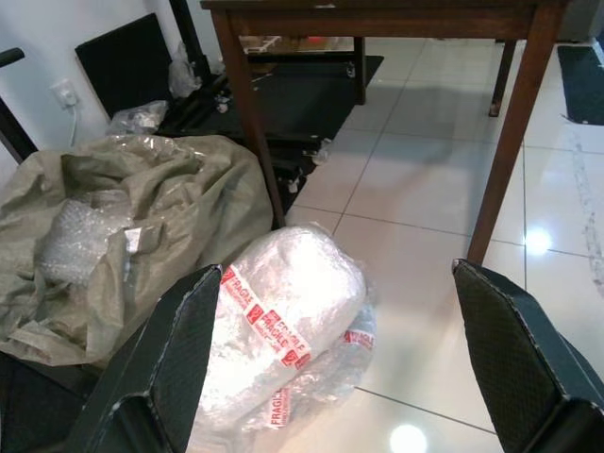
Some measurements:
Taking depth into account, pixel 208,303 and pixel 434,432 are 32 in apart.
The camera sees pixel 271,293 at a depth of 29 in.
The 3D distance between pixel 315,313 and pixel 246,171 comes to 14 in.
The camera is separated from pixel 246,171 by 35 in.
